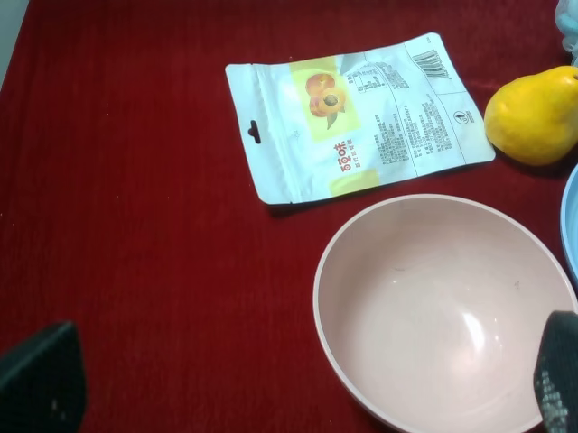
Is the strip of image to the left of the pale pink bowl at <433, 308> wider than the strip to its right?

yes

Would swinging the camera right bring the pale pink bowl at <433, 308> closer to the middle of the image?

yes

